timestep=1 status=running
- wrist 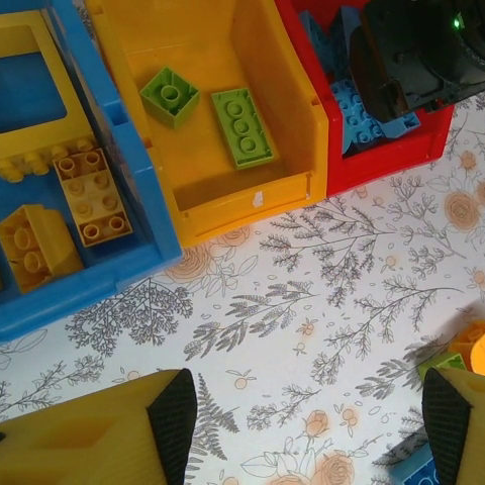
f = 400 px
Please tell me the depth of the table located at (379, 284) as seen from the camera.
33.6 centimetres.
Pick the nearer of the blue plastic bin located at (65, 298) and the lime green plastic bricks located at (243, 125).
The blue plastic bin.
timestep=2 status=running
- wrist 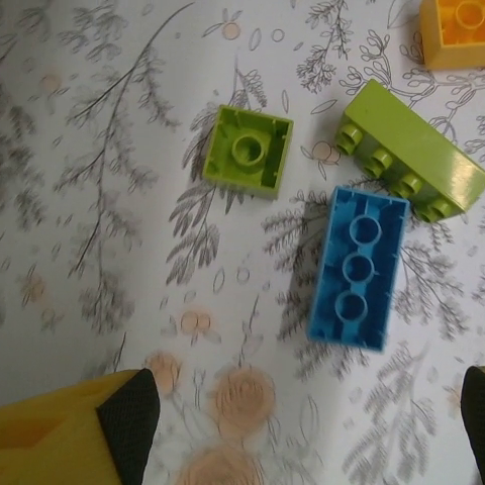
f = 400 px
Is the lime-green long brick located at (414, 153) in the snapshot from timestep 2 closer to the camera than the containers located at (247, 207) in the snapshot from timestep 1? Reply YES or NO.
YES.
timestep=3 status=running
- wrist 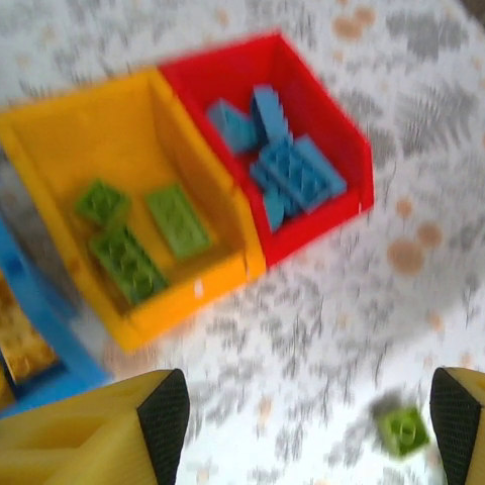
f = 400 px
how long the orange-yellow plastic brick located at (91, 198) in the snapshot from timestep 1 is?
6.8 centimetres.
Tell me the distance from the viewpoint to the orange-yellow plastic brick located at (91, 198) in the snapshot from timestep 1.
26.1 centimetres.
